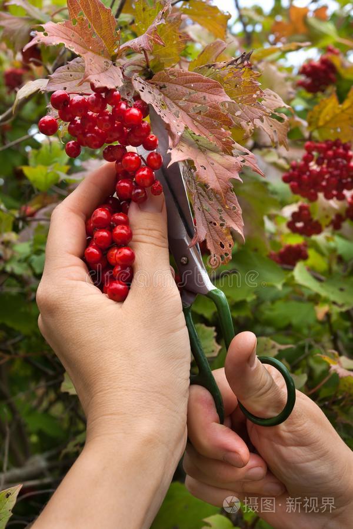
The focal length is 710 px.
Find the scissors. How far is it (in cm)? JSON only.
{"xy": [202, 284], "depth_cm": 35.0}
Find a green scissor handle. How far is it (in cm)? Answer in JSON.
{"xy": [207, 373], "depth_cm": 36.5}
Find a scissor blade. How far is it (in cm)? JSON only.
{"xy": [180, 223], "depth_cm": 35.2}
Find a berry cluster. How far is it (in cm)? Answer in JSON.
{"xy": [110, 132], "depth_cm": 33.0}
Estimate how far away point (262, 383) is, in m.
0.356
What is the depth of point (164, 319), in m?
0.338
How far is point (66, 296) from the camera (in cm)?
33.3
